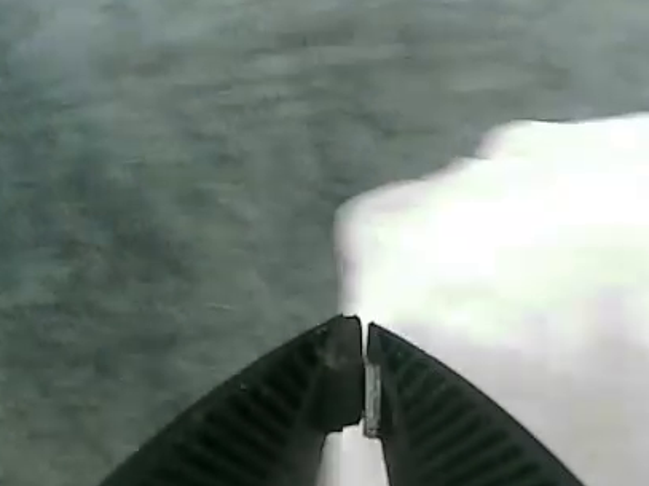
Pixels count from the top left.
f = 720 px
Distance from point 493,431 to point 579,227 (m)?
0.103
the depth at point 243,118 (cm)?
17.9
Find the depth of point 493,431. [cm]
10.2
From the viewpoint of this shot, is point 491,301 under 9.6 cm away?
no
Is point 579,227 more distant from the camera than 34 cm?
no
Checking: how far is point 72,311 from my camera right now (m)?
0.181
